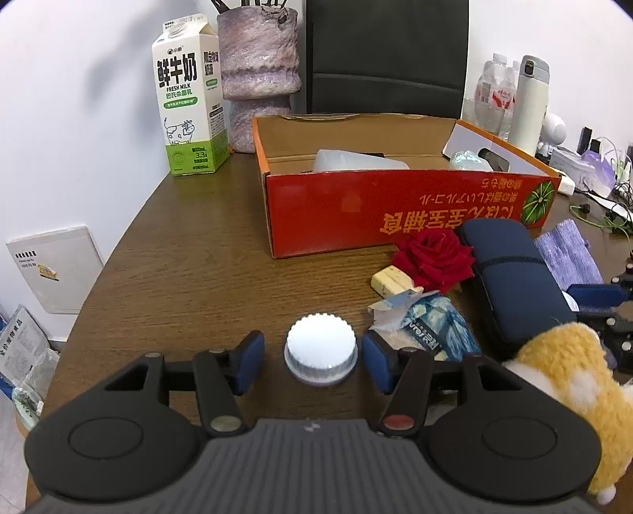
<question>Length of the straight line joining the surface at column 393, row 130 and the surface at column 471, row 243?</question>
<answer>Close to 266 mm.</answer>
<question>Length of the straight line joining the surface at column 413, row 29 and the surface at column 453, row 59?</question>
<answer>Close to 81 mm.</answer>
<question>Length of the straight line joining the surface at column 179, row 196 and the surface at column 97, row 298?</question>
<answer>Close to 175 mm.</answer>
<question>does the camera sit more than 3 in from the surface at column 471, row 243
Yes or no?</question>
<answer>Yes</answer>
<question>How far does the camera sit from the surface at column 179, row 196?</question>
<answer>About 331 mm.</answer>
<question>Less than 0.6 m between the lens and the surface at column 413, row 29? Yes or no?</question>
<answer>Yes</answer>
